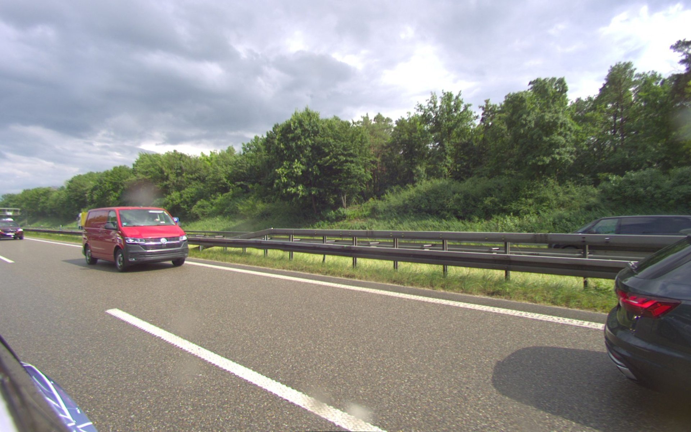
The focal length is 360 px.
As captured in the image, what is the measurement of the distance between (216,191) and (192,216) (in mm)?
6628

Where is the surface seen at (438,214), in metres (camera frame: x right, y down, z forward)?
(9.87, -0.08, 36.00)

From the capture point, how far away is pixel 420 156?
168 ft

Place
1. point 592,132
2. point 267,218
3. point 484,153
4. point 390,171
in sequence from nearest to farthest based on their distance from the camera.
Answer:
1. point 592,132
2. point 484,153
3. point 390,171
4. point 267,218

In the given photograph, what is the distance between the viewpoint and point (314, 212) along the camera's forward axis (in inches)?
1906

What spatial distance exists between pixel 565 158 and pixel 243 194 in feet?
177

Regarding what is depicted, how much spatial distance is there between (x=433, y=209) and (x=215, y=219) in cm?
4259

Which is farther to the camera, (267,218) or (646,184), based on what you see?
(267,218)

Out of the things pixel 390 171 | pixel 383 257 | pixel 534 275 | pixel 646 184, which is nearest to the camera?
pixel 534 275

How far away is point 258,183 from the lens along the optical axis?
70.8 m

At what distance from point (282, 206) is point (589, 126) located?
39974 mm

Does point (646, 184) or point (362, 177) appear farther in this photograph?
point (362, 177)

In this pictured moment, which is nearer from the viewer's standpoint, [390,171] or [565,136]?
[565,136]

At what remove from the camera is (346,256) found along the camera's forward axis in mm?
9563

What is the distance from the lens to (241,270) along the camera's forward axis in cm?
1036

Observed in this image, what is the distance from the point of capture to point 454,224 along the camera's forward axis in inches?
1301

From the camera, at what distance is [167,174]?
78.4 m

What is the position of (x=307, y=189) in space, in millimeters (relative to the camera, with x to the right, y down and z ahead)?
(-4297, -3179, 46700)

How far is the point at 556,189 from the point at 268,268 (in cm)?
2921

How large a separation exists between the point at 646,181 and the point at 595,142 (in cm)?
1258

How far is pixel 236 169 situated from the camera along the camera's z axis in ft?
224

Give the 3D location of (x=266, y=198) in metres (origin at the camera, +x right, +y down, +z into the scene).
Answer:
(-13.03, -2.73, 63.15)

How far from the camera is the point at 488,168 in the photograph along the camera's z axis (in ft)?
135
